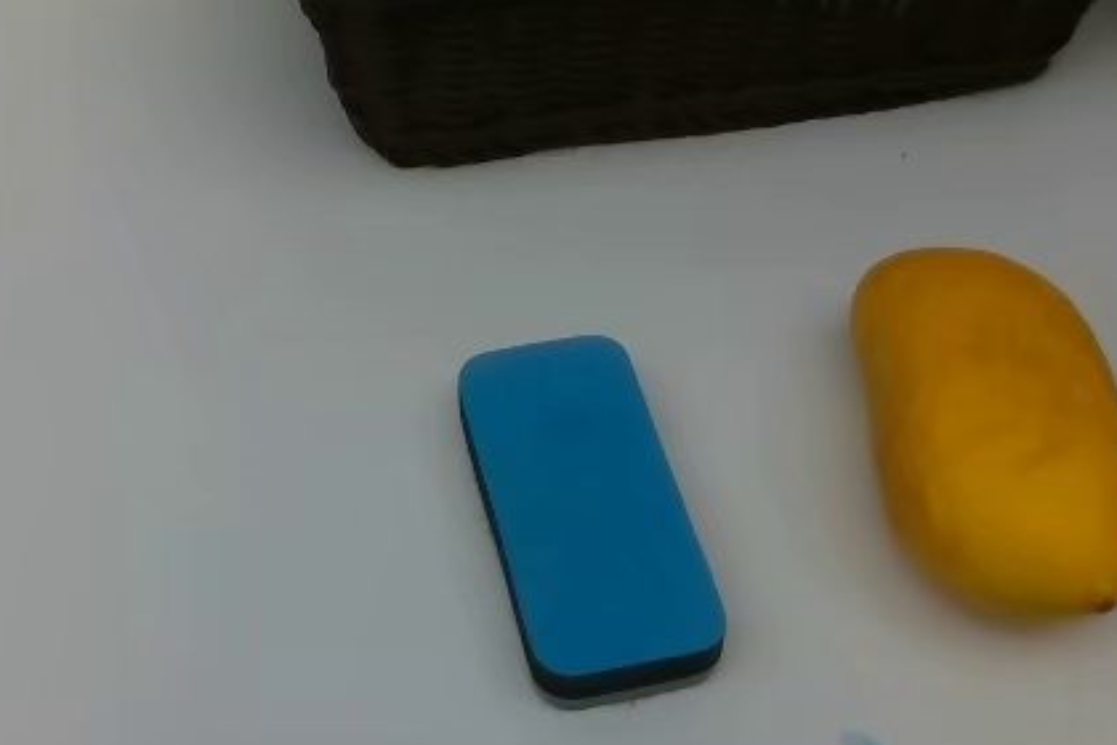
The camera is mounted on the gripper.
(1) If the mango were mistakenly moved to exactly where the eraser is, would it shift to the right or left?
(A) left
(B) right
Solution: (A) left
(2) With the gripper at the image centre, which of its sides is more likely to bump the mango, right or left?
(A) left
(B) right
Solution: (B) right
